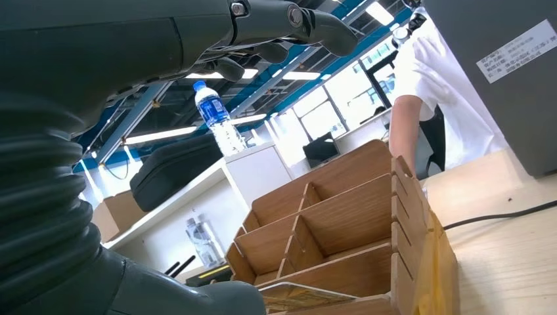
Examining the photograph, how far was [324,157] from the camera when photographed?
284.3 centimetres
